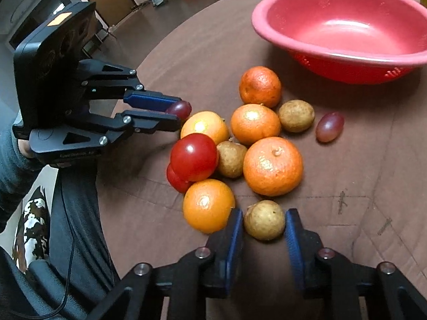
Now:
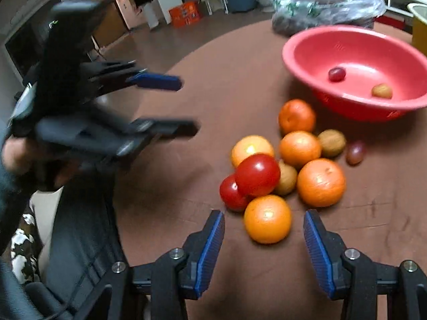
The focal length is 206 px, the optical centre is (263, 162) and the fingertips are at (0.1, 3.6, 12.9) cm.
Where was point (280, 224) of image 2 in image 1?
[215, 213]
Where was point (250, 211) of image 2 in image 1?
[186, 197]
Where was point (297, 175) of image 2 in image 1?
[244, 157]
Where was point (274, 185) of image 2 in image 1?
[212, 169]
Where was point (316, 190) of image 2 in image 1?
[258, 177]
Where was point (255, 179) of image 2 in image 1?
[186, 162]
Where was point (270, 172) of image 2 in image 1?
[202, 155]
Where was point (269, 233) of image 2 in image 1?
[203, 222]
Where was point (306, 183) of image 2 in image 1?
[248, 167]
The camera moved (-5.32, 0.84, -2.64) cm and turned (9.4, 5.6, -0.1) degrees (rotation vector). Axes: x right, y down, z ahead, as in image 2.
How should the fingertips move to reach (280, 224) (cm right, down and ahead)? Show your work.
Same point in image 1: (215, 213)
Lens distortion: small
Without the rotation = (215, 213) rotated by (-9.4, -5.6, 0.1) degrees = (190, 253)
Disparity in x = 190 - 280 = -90 px
Pixels from centre = 190 - 263 = -73 px
Depth = (focal length · move right - pixels from centre · move ahead) / disparity = (206 · (-5.32) - (-73) · (-2.64)) / (-90) = (-1095.92 - 192.72) / (-90) = -1288.64 / (-90) = 14.3 cm
Right of the camera ≈ 1.2 cm
Down from the camera ≈ 4.5 cm
Offset = (right, down, depth) - fingertips = (1.2, 4.5, 14.3) - (0.1, 3.6, 12.9) = (1.1, 0.9, 1.4) cm
Would closing now pinch that exact spot? maybe
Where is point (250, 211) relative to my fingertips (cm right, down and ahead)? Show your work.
Same point in image 1: (186, 197)
Lens distortion: small
Without the rotation = (186, 197) rotated by (-9.4, -5.6, 0.1) degrees = (158, 235)
Disparity in x = 158 - 250 = -92 px
Pixels from centre = 158 - 263 = -105 px
Depth = (focal length · move right - pixels from centre · move ahead) / disparity = (206 · (-5.32) - (-105) · (-2.64)) / (-92) = (-1095.92 - 277.2) / (-92) = -1373.12 / (-92) = 14.9 cm
Right of the camera = (x - centre x) · depth / focal length = (250 - 263) · 14.9 / 206 = -0.9 cm
Down from the camera = (y - centre y) · depth / focal length = (211 - 162) · 14.9 / 206 = 3.5 cm
Offset = (right, down, depth) - fingertips = (-0.9, 3.5, 14.9) - (0.1, 3.6, 12.9) = (-1.0, -0.1, 2.0) cm
Would closing now pinch that exact spot? no
